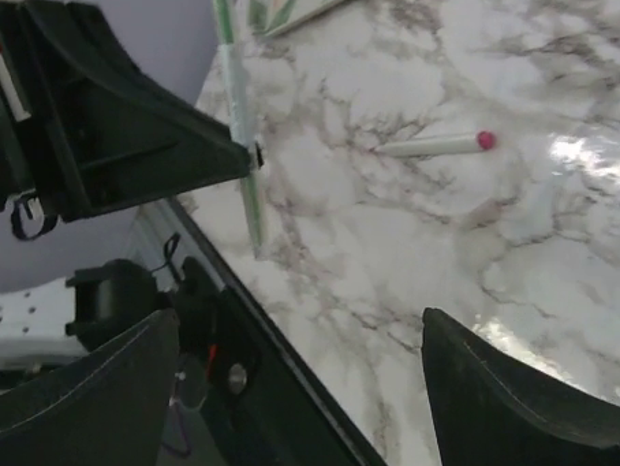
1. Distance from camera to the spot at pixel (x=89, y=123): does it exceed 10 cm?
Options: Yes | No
Yes
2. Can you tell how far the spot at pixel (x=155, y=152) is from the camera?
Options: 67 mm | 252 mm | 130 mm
252 mm
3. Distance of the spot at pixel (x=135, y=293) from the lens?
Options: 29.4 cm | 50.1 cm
50.1 cm
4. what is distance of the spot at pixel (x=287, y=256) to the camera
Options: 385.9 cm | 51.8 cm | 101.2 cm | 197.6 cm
51.8 cm
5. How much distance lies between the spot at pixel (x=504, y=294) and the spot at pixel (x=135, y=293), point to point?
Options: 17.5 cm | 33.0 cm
33.0 cm
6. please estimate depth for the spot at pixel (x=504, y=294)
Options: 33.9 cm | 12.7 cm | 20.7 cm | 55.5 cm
33.9 cm
